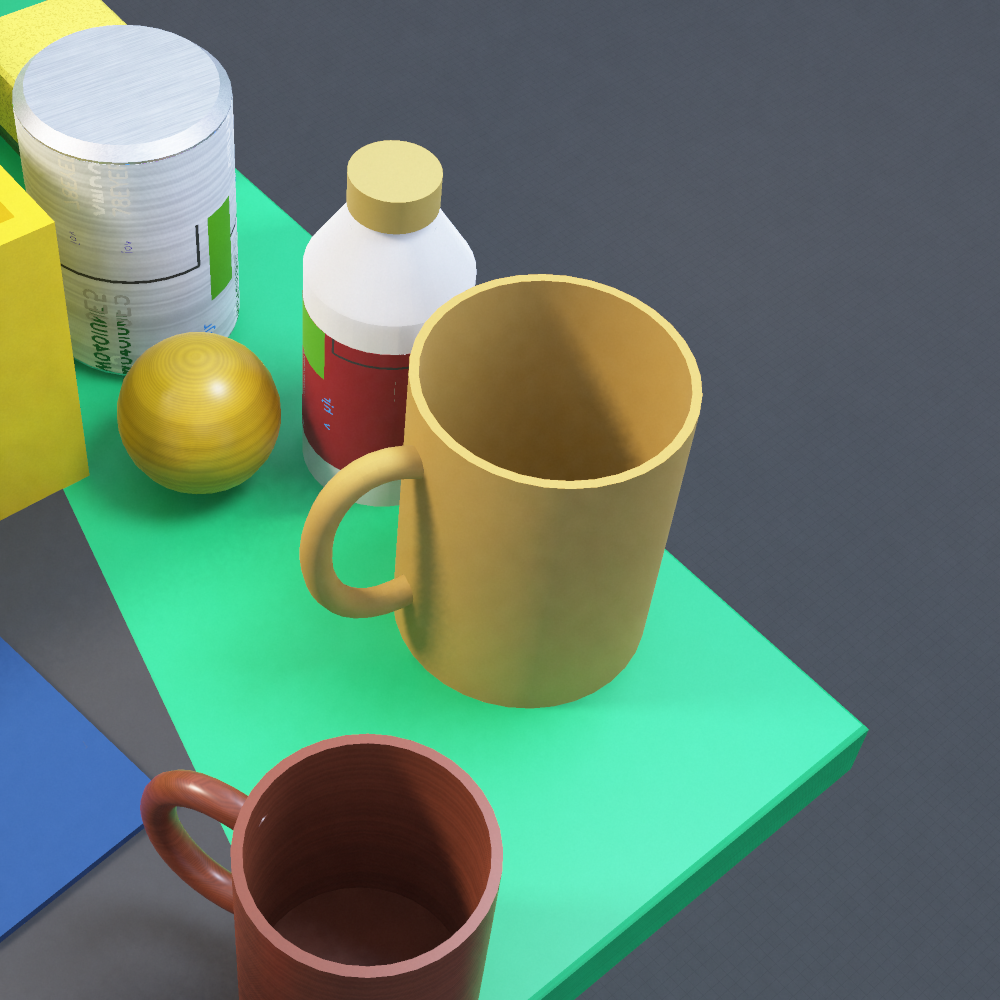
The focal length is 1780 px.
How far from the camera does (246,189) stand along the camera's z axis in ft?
2.44

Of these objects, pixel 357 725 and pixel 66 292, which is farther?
pixel 66 292

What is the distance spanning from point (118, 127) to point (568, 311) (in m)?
0.16

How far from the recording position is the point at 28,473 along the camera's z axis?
0.61 m

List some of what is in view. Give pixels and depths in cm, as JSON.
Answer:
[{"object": "mug", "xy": [345, 870], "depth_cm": 52.9}, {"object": "ball", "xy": [198, 413], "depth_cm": 59.4}]

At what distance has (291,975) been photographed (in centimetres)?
44.3

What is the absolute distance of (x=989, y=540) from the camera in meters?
1.57

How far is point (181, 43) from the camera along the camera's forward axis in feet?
2.04

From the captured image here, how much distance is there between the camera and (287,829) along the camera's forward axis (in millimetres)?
492

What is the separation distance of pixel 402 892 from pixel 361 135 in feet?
4.64

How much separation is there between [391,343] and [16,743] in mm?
174

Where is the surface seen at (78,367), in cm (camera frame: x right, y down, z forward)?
(-15.9, -5.0, 67.0)

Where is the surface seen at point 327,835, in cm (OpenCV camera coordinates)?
(-4.9, 9.6, 50.9)

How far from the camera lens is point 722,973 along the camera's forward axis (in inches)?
50.70

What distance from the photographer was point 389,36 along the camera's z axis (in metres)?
1.97

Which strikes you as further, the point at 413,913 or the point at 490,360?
the point at 490,360

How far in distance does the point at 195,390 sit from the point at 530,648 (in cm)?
14.3

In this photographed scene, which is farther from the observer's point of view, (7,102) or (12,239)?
(7,102)
